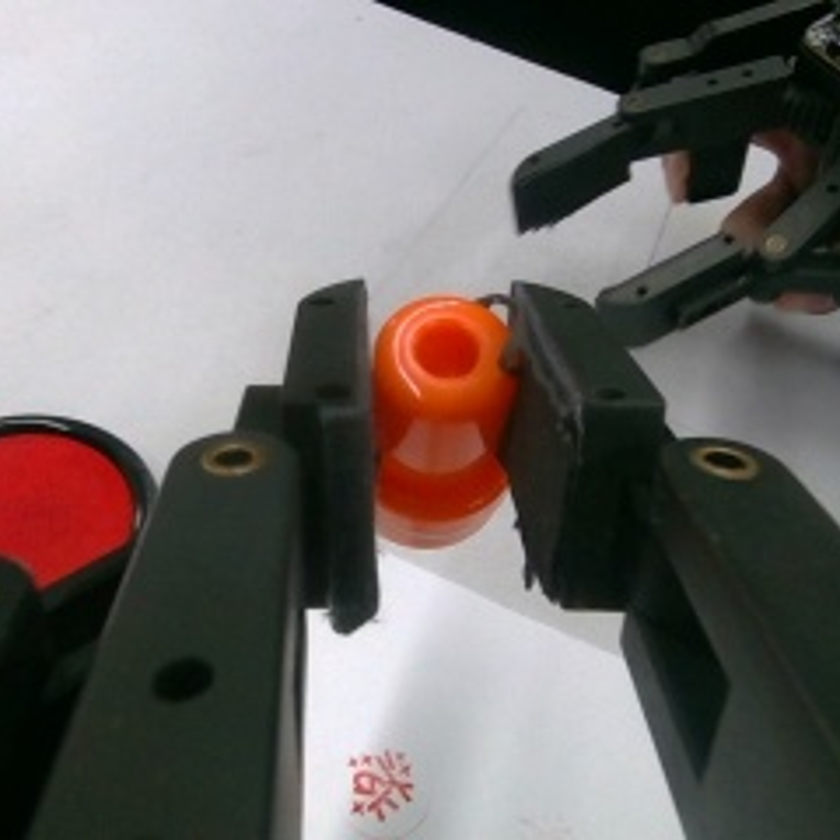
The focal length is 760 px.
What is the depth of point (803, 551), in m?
0.063
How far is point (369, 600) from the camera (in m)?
0.086
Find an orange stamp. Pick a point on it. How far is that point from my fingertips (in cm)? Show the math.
Where the fingertips would meet: at (418, 387), depth ≈ 10.8 cm
Orange stamp: at (442, 421), depth ≈ 10.0 cm
Ahead = object depth - fingertip depth = 10.0 - 10.8 = -0.8 cm
Right of the fingertips ≈ 0.3 cm
Down from the fingertips ≈ 0.5 cm
Distance = sqrt(ahead^2 + right^2 + down^2) = sqrt((-0.8)^2 + 0.3^2 + 0.5^2) = 1.0 cm
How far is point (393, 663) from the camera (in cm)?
19.6
